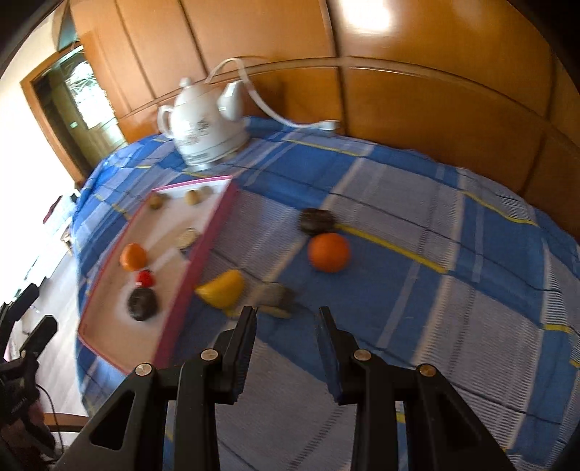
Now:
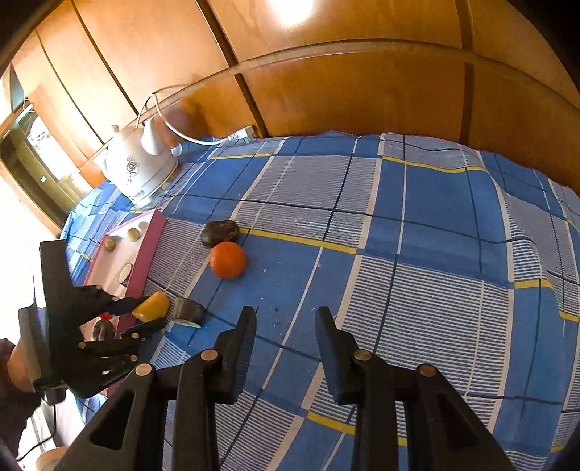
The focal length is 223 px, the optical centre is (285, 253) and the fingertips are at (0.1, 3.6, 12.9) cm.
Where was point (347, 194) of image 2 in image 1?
[435, 217]
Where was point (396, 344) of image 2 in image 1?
[468, 359]
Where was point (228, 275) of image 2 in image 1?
[330, 269]
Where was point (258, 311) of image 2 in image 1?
[354, 311]
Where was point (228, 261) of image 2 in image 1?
[338, 254]
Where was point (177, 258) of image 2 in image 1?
[253, 236]
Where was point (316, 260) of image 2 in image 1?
[411, 271]
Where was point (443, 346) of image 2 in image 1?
[497, 366]
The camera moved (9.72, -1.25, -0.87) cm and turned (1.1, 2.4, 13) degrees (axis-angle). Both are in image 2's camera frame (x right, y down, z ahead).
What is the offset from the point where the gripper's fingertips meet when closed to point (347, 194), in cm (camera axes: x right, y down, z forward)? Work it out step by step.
In image 1: (435, 217)
Lens distortion: too large to triangulate
Estimated depth ≈ 26.0 cm
Right of the camera ≈ 7.6 cm
Down from the camera ≈ -7.2 cm
Offset = (right, down, depth) - fingertips = (7.6, -7.2, 26.0) - (0.1, 3.6, 12.9) = (7.5, -10.8, 13.1) cm
Is that point where the fingertips would close? no
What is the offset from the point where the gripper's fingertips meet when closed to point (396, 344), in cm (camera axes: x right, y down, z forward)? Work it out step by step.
In image 1: (468, 359)
Lens distortion: too large to triangulate
Estimated depth ≈ 15.7 cm
Right of the camera ≈ 9.2 cm
Down from the camera ≈ 7.6 cm
Offset = (right, down, depth) - fingertips = (9.2, 7.6, 15.7) - (0.1, 3.6, 12.9) = (9.1, 4.0, 2.8) cm
Is that point where the fingertips would close? no
